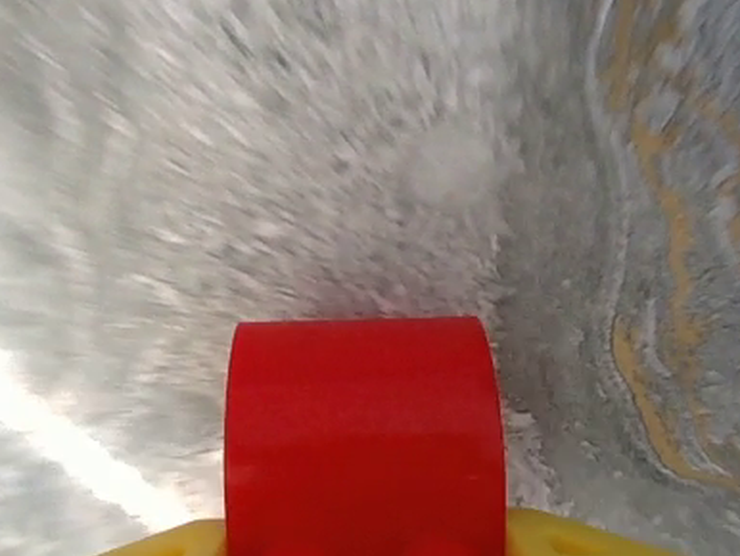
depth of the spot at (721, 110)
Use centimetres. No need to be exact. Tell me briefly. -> Roughly 10 cm from the viewpoint.
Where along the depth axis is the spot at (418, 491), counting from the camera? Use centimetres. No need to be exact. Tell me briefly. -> It's about 8 cm away.
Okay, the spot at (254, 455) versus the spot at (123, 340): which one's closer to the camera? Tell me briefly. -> The spot at (254, 455) sits closer.
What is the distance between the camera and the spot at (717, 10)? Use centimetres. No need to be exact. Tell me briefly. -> The depth is 10 cm.
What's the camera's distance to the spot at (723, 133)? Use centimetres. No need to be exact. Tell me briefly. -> I'd say 10 cm.
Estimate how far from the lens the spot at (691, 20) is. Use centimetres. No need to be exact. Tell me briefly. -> 10 cm, roughly.
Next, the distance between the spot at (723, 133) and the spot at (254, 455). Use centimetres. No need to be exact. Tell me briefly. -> Approximately 8 cm.
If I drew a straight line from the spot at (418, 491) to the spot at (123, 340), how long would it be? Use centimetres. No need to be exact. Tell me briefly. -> Roughly 5 cm in a straight line.
